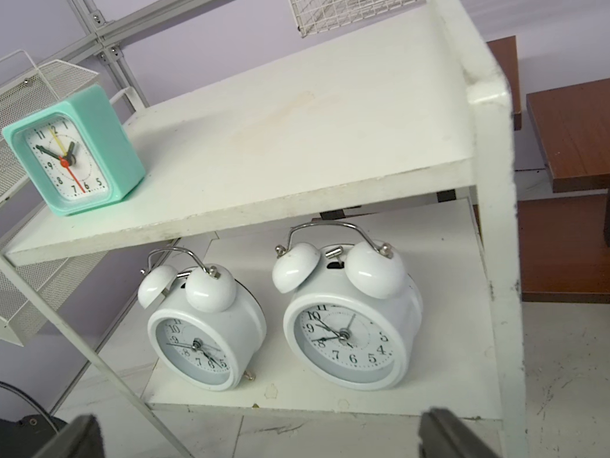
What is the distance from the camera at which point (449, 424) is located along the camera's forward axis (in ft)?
0.293

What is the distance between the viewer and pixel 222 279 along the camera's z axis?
0.271 meters

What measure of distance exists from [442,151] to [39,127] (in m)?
0.214

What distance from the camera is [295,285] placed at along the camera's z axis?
25.2cm

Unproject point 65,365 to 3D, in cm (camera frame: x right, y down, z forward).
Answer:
(-44.0, 23.3, 67.8)

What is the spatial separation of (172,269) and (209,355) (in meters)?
0.069

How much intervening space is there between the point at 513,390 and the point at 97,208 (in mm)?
255

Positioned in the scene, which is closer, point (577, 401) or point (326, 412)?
point (326, 412)

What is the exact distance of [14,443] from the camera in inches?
8.00

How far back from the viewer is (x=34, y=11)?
0.622 m

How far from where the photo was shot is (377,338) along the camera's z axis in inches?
10.24

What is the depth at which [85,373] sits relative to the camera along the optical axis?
0.627 meters

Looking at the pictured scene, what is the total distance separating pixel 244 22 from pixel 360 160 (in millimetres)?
553

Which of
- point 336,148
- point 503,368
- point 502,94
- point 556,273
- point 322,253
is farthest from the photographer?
point 556,273

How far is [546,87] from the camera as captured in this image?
1.816 ft

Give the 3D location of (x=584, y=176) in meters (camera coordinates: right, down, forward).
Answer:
(0.236, -0.043, 0.365)

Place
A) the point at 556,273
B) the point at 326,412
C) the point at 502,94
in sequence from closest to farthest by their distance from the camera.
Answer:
the point at 502,94
the point at 326,412
the point at 556,273

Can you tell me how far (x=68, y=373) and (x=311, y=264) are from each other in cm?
65.4

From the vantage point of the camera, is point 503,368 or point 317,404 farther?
point 317,404

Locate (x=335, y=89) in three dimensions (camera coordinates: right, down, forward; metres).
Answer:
(0.018, -0.079, 0.239)

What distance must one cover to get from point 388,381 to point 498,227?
5.41 inches

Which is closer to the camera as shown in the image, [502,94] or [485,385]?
[502,94]

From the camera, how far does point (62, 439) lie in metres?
0.083
